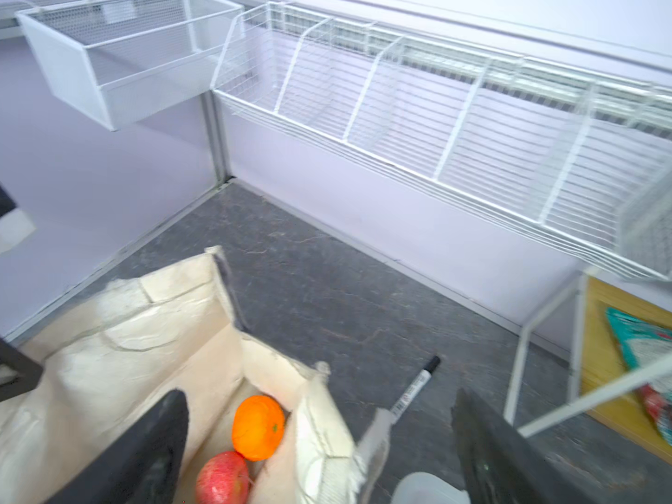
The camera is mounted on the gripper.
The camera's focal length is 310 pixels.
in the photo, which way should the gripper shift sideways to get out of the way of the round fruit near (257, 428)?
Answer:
right
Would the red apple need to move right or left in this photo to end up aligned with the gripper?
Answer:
right
